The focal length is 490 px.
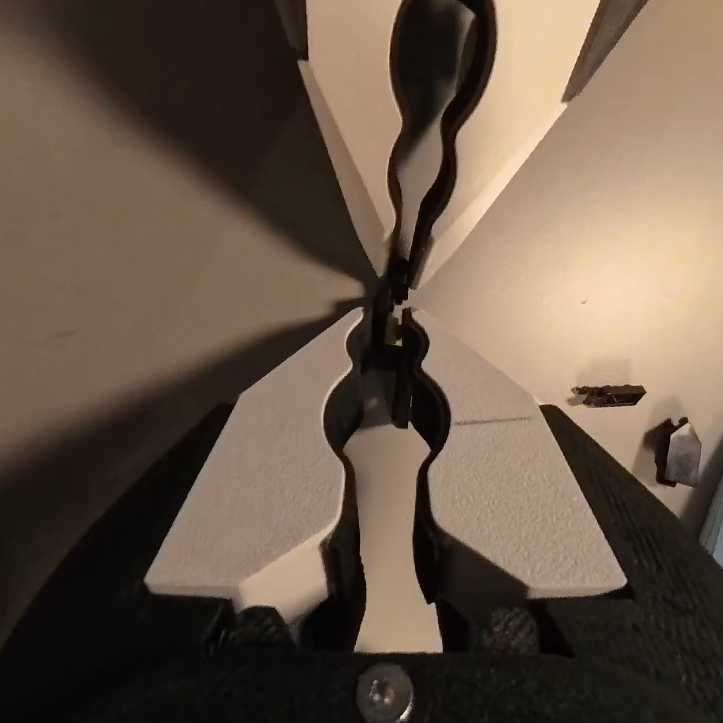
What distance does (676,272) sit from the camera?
17.3cm

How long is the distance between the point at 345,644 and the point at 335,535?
10.7cm

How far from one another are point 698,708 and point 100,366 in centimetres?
15.1

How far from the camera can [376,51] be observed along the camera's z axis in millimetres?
105

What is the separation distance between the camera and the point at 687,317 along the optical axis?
0.570 feet

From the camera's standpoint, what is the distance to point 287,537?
0.234ft

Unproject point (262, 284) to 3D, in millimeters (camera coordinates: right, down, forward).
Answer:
(-30, -24, 152)

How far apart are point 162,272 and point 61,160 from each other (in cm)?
4.1

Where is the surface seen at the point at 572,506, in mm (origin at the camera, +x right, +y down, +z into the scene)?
(33, 22, 73)

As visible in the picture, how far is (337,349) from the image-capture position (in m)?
0.114

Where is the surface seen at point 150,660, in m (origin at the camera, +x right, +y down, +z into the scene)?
(-0.024, 0.035, 0.059)

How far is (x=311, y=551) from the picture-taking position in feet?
0.229

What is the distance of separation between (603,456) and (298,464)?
0.172ft

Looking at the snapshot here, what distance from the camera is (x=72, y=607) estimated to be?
0.065m

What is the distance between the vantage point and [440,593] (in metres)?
0.075

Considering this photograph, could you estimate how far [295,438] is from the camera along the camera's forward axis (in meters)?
0.089
